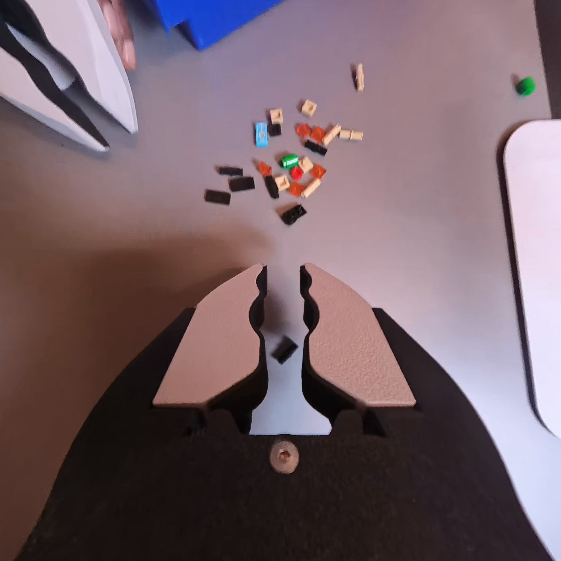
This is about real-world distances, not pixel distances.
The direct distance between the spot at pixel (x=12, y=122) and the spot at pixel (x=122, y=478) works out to 9.5 in.
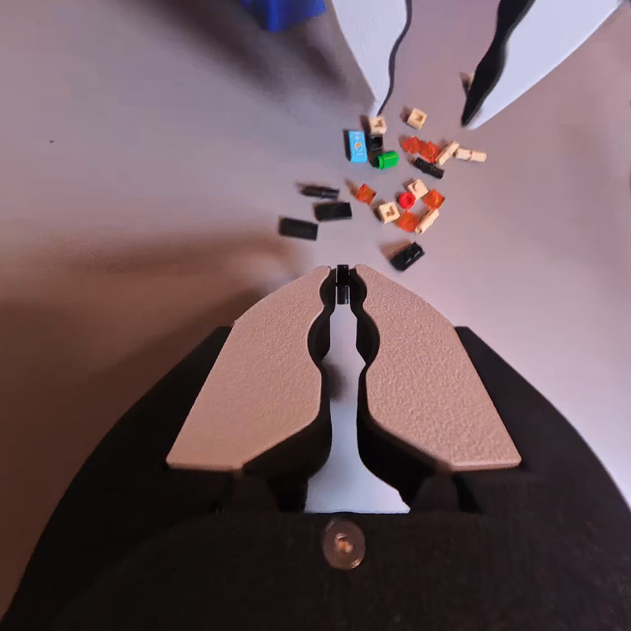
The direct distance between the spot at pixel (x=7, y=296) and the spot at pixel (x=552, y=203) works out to 10.1 in.
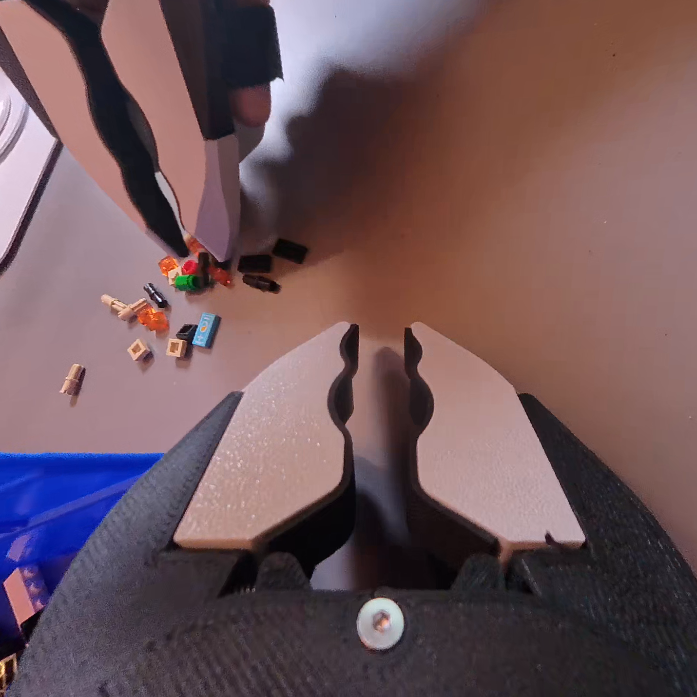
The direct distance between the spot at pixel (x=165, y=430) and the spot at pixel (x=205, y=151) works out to 4.7 in.
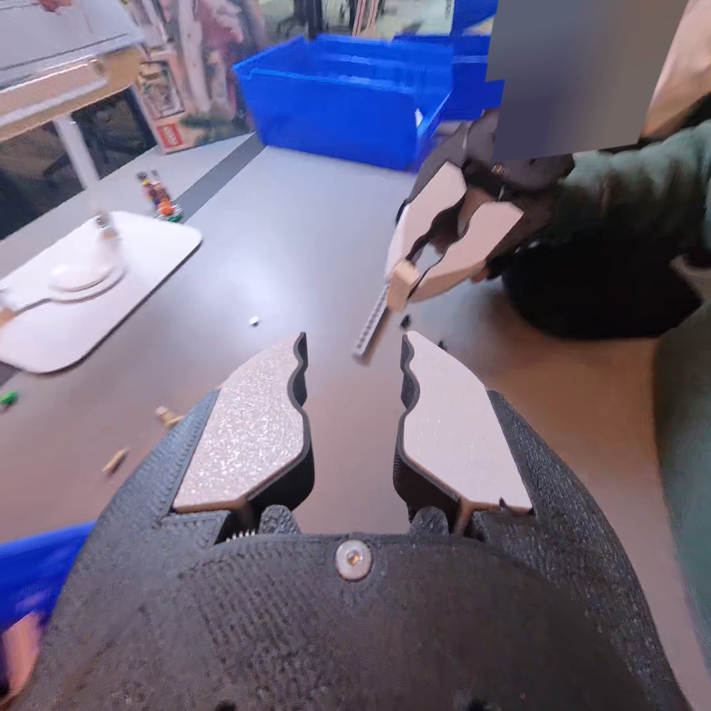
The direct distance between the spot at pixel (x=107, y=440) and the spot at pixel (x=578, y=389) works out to 15.6 in.
